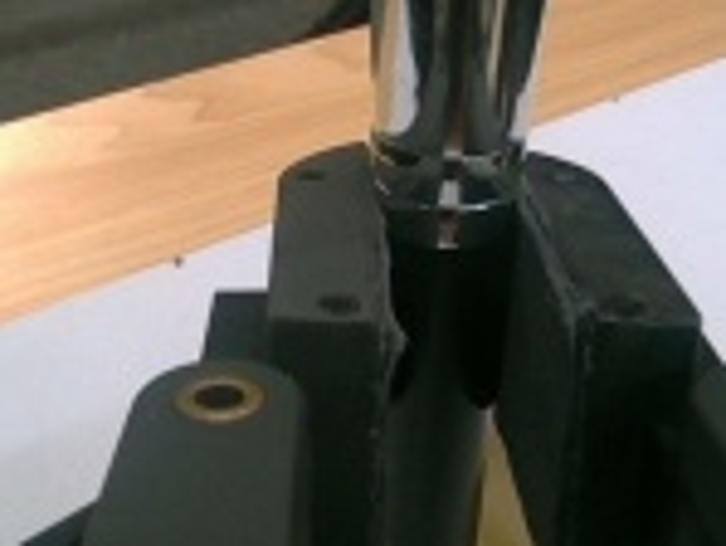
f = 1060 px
**Question:** What's the distance to point (172,134) from the camera position?
**Answer:** 38.7 cm

**Question:** How far does point (694,528) lie from the point of view of this shot?
**Answer:** 7.4 cm

**Question:** Estimate the distance from the camera to point (31,377).
**Answer:** 27.9 cm

**Question:** How far is point (31,377) to point (616,95)?
**Answer:** 28.8 cm

**Question:** Please report the distance between the lens and point (99,416).
**Answer:** 27.5 cm

**Question:** Say how far point (99,90) is from point (99,416).
**Answer:** 134.5 cm

